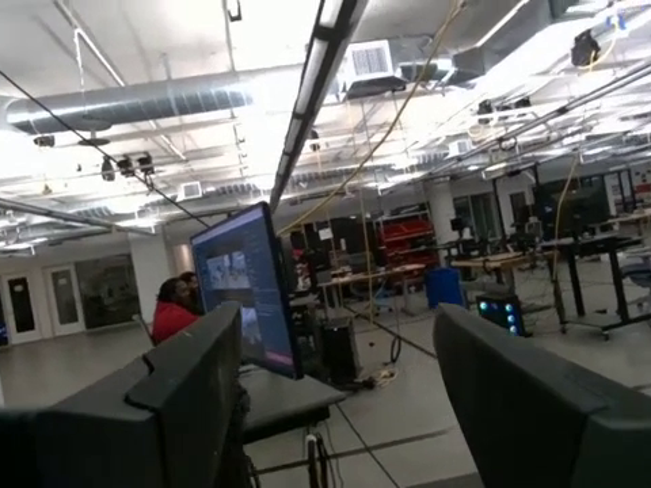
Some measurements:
Seen from the camera, the point at (11, 393) lies at a depth of 3.97 m.
Seen from the camera, the point at (25, 155) lies at a depth of 4.06 m.
Seen from the camera, the point at (115, 168) lies at a depth of 4.82 m.
Seen from the camera, the point at (445, 204) lies at a depth of 5.76 m.
Seen from the camera, the point at (521, 438) lies at a depth of 0.07 m.
Seen from the camera, the point at (179, 172) lies at a depth of 5.16 m.
The z-distance from the camera to the point at (217, 353) is 0.08 m.
